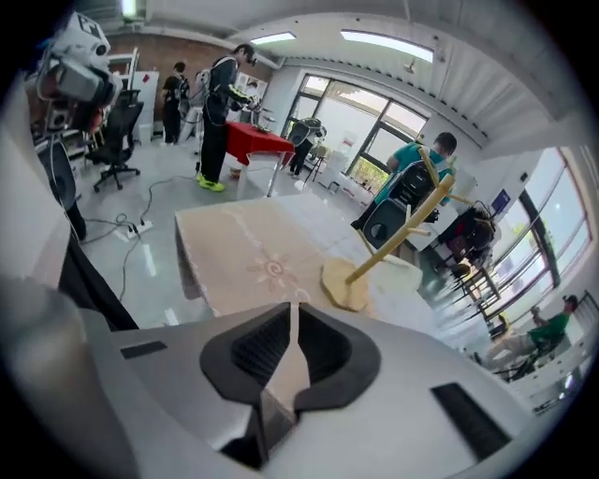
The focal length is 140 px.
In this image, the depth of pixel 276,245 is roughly 37 cm.
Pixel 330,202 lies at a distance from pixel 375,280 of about 248 cm.
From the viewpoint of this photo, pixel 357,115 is 263 cm away.
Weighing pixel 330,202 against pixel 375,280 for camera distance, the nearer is pixel 375,280.
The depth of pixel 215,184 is 162 cm.
